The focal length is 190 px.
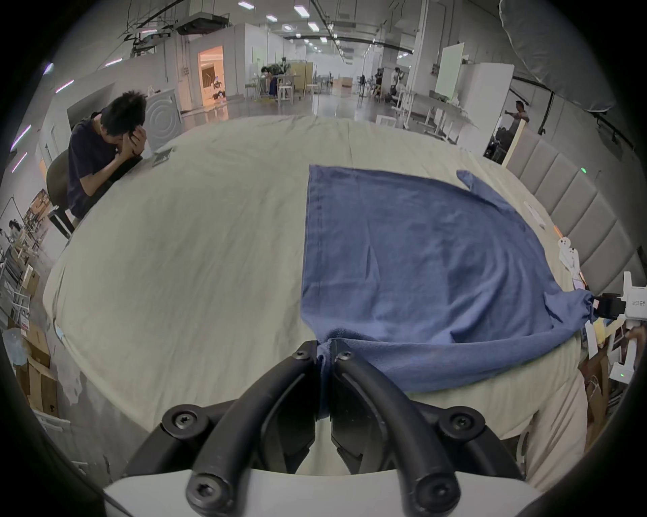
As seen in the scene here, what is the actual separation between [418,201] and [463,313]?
0.241 metres

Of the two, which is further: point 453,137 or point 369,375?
point 453,137

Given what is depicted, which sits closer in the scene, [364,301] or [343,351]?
[343,351]

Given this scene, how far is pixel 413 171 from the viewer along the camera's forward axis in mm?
443

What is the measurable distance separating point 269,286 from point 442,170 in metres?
0.596

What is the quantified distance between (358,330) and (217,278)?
0.179m

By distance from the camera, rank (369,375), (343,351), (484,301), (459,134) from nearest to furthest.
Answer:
(369,375) < (343,351) < (484,301) < (459,134)

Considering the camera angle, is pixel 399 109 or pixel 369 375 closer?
pixel 369 375

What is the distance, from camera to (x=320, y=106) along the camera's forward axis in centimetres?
331.6

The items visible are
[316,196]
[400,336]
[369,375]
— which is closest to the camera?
[369,375]

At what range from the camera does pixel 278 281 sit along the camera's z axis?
0.221 meters

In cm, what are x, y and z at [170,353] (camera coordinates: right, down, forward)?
(-17.2, 10.5, 15.3)

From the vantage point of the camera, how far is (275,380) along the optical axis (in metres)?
0.067

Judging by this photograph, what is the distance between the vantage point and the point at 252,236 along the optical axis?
0.262m

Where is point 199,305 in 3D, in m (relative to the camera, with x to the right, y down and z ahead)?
(-0.147, 0.055, 0.192)

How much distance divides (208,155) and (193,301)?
479 millimetres

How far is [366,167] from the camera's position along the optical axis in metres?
0.420

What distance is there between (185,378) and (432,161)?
779mm

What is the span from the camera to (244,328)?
18.4 centimetres

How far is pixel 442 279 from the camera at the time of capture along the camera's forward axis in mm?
239

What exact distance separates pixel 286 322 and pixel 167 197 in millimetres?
395

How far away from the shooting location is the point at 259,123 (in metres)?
0.665

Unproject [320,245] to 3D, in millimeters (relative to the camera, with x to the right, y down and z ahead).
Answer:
(-4, -19, 259)
